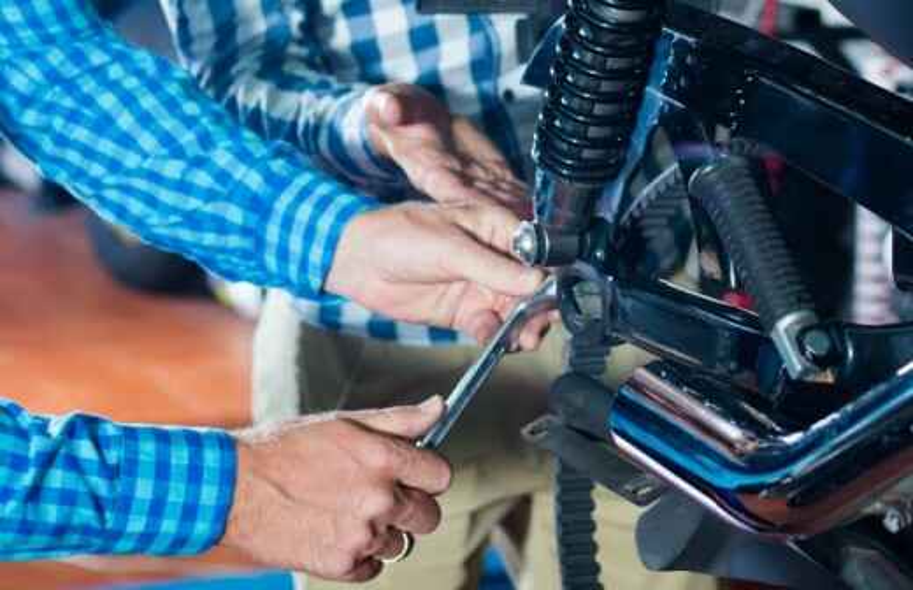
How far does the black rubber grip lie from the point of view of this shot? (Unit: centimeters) Roughly 154 cm.
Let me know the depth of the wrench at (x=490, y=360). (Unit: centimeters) I'd say 179 cm.
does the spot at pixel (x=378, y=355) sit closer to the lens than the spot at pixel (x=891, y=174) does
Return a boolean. False
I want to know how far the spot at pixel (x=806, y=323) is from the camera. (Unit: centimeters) Close to 150 cm.
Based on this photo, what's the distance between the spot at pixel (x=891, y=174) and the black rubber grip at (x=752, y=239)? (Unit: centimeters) ~10 cm
